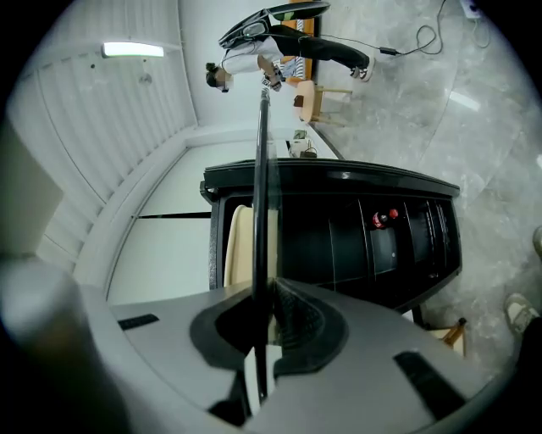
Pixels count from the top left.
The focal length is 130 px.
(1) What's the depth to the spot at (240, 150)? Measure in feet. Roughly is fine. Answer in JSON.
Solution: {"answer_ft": 7}
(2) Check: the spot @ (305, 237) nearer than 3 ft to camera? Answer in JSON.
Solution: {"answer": true}
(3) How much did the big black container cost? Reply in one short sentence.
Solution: I can't tell what the black container cost from a photo.
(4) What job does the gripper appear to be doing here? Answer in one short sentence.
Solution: It seems to be reaching toward a black bin-like container with a small red item in it, perhaps to pick something up or put something in.
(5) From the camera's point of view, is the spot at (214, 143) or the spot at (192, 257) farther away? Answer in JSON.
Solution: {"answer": "spot at (214, 143)"}
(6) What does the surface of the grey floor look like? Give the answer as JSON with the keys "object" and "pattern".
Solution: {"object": "floor", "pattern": "mottled, marble-like"}
